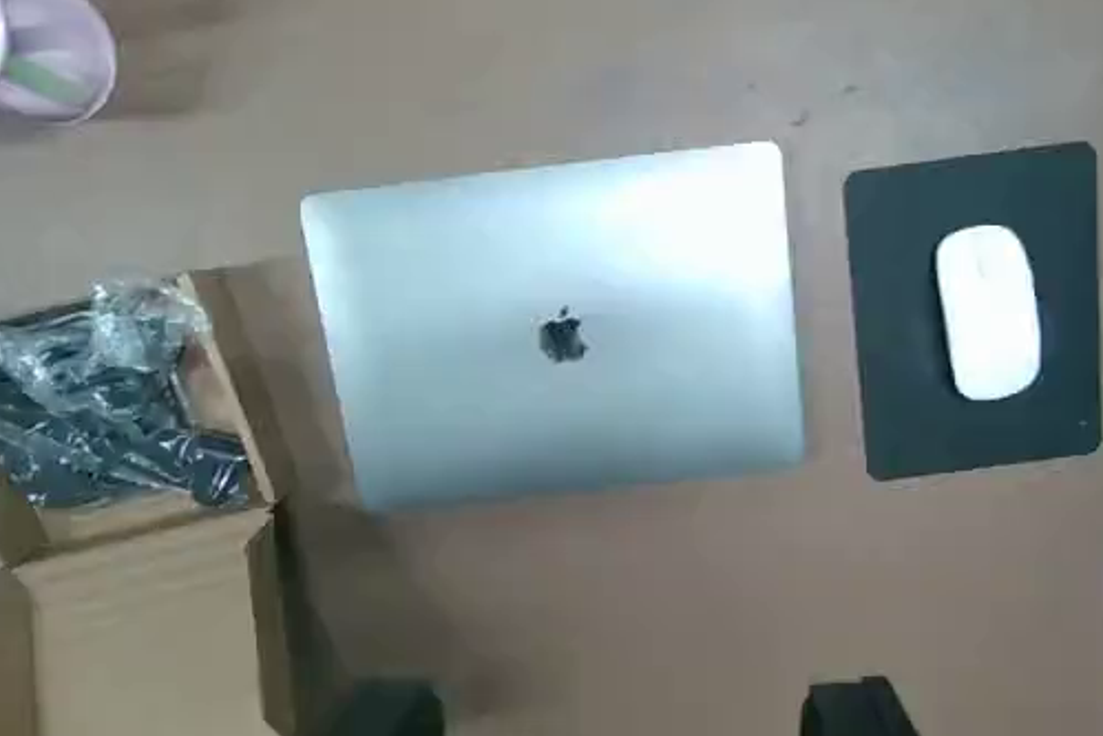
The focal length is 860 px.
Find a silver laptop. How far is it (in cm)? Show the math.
Position in the image: (555, 326)
Edge pixels: (330, 355), (791, 303)
Span in the image = √((791 − 330)² + (355 − 303)²) = 464 px
Physical span ≈ 30.5 cm
Depth = focal length × physical span ÷ span in the image = 860 × 30.5 ÷ 464 = 56.5 cm
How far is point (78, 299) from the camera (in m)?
0.555
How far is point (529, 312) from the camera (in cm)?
55.7
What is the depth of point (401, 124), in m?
0.533
